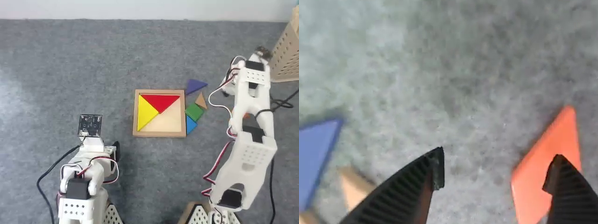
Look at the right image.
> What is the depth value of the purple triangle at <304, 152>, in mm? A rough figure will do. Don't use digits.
one hundred forty-nine millimetres
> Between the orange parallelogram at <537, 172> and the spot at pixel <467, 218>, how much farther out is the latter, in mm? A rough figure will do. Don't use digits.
twenty-one millimetres
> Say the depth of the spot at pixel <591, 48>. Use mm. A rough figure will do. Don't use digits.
one hundred seventeen millimetres
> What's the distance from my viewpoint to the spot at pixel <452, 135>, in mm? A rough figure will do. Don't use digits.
one hundred forty-two millimetres
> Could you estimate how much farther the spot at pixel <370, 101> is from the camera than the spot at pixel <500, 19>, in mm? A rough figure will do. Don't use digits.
twenty-four millimetres
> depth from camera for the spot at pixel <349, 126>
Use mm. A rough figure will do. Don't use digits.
one hundred fifty millimetres
